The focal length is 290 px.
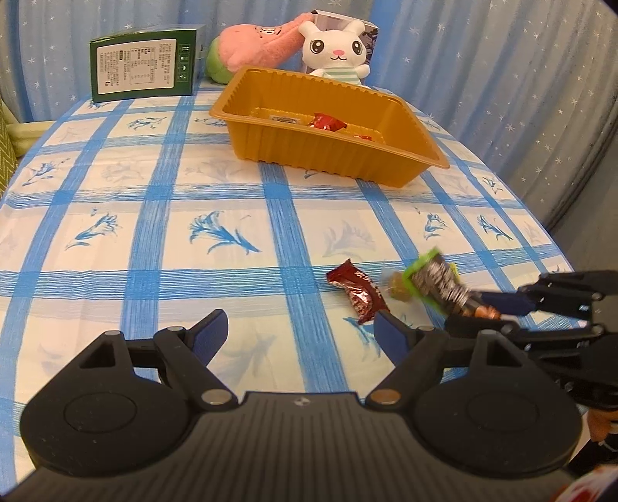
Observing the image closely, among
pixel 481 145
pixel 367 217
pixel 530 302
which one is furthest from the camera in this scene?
pixel 481 145

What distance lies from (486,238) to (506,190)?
0.742ft

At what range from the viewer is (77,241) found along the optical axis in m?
0.20

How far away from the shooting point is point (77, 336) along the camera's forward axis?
14.7 centimetres

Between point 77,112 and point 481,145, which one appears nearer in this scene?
point 77,112

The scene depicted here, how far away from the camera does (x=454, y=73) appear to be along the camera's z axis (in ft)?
2.25

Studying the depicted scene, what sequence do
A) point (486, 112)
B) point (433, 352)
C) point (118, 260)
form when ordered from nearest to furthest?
1. point (433, 352)
2. point (118, 260)
3. point (486, 112)

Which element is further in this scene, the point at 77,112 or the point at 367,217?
the point at 77,112

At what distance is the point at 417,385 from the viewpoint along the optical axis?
0.06 m

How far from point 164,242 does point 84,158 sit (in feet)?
0.65

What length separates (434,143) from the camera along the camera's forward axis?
0.33 metres

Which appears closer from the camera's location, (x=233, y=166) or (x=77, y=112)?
(x=233, y=166)

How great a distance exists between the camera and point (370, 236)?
27.7cm

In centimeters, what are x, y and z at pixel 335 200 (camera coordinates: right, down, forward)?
(3.6, -4.7, 30.6)

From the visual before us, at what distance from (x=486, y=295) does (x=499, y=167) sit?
3.512 ft

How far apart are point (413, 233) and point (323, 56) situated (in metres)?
0.37

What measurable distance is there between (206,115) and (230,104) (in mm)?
127

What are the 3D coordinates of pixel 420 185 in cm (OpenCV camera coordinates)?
(16.3, -8.2, 37.0)

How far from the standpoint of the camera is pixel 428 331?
93mm

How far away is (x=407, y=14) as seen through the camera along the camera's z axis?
1.948 ft

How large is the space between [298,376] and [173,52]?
50.9 cm

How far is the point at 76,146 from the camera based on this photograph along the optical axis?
0.938 feet

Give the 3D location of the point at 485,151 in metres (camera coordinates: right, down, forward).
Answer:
(0.702, -0.356, 0.897)
